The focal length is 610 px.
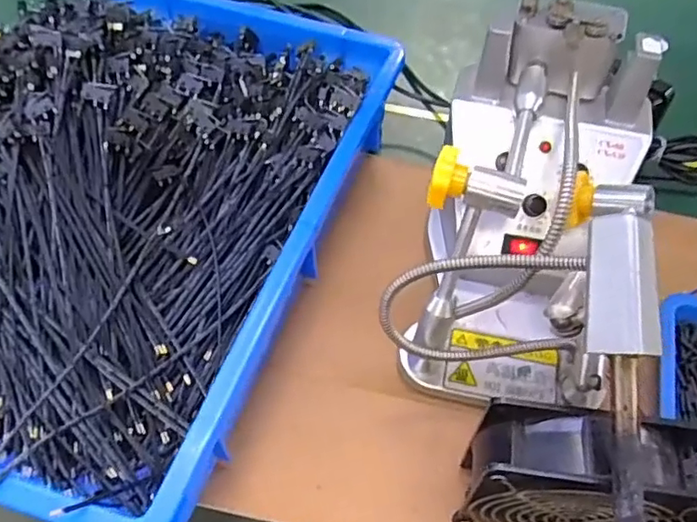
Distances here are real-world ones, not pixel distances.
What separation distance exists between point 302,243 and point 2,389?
0.214m

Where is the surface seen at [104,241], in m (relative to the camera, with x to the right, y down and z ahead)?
(-0.171, -0.014, 0.450)

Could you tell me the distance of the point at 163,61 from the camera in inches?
19.70

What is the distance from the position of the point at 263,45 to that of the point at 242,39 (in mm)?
24

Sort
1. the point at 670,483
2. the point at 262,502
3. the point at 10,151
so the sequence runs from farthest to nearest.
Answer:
the point at 10,151 > the point at 262,502 > the point at 670,483

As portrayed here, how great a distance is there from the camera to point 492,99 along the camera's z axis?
0.440 metres

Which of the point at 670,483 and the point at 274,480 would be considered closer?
the point at 670,483

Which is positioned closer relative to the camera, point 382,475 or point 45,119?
point 382,475

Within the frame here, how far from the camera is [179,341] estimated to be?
1.417 feet

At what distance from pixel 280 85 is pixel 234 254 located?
14.7 cm

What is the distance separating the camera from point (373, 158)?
1.876 ft

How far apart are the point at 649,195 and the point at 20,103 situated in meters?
0.435

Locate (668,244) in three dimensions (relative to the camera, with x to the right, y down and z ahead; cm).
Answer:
(28.4, -1.4, 51.6)

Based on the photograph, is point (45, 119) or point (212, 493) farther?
point (45, 119)

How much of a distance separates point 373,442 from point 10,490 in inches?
8.12

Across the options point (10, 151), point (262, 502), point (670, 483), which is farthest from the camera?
point (10, 151)

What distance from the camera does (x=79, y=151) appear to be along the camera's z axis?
0.468m

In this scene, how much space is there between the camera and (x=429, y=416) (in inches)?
16.36

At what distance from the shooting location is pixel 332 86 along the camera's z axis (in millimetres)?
509

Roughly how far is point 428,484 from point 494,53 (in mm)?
295

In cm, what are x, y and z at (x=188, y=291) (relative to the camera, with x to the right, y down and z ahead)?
(-11.2, 2.2, 44.8)

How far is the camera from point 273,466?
0.412m

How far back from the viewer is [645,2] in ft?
2.994
